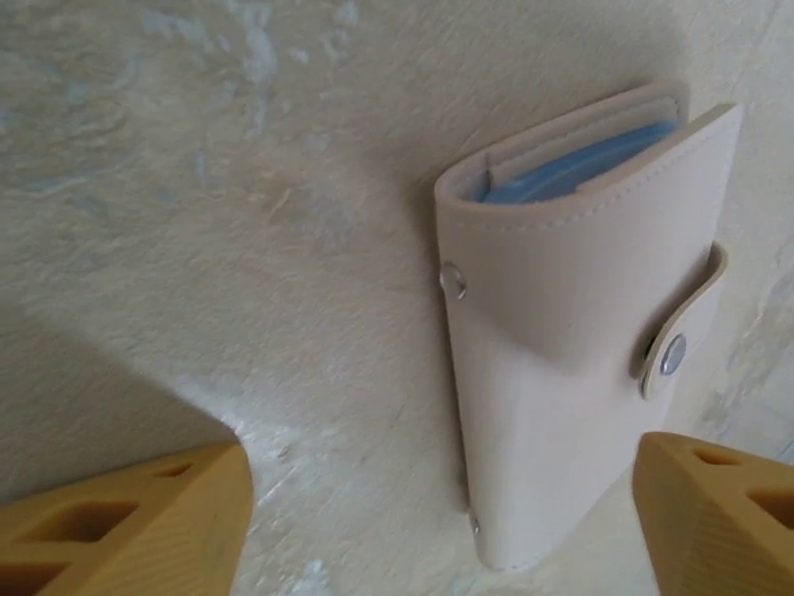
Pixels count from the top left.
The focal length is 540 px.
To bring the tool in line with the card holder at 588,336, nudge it right.
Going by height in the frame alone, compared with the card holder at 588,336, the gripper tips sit lower.
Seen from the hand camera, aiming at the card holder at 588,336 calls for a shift up.
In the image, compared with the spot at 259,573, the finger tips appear higher.
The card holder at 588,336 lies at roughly 10.2 cm from the camera.
